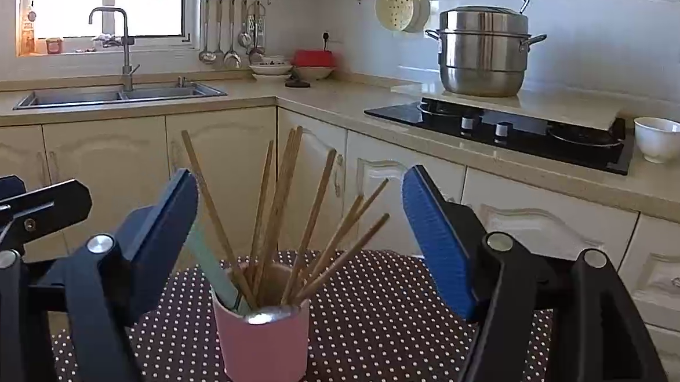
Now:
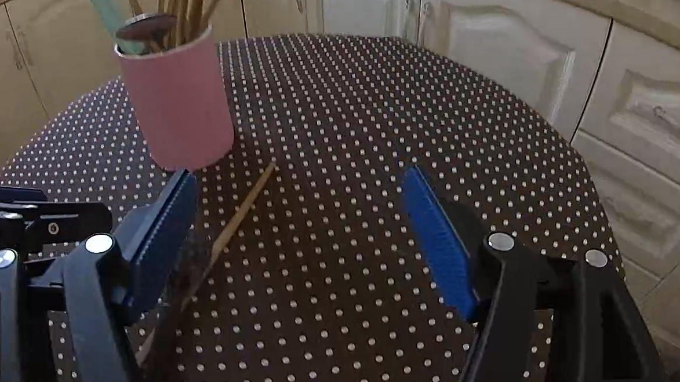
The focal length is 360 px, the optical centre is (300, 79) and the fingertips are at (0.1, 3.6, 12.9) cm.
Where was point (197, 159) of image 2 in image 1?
out of view
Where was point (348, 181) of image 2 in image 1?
out of view
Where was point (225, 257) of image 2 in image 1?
out of view
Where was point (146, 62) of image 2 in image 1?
[246, 323]
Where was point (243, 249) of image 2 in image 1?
out of view
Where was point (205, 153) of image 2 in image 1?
[282, 379]
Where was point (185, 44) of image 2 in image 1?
[276, 308]
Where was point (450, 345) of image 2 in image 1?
out of view
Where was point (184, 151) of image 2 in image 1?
[266, 380]
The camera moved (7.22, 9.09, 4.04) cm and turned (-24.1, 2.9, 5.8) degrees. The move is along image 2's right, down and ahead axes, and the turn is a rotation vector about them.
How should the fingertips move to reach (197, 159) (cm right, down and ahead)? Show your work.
In image 1: out of view, so can't triangulate
Estimated depth ≈ 28.3 cm
Right of the camera ≈ -8.5 cm
Down from the camera ≈ 6.6 cm
From the fingertips = (right, down, depth) - fingertips = (-8.5, 6.6, 28.3) - (0.1, 3.6, 12.9) = (-8.6, 3.0, 15.4) cm
Between the fingers? no
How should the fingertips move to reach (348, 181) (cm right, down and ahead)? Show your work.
In image 1: out of view, so can't triangulate
Estimated depth ≈ 26.7 cm
Right of the camera ≈ 3.7 cm
Down from the camera ≈ 7.8 cm
From the fingertips = (right, down, depth) - fingertips = (3.7, 7.8, 26.7) - (0.1, 3.6, 12.9) = (3.6, 4.2, 13.8) cm
Between the fingers? no
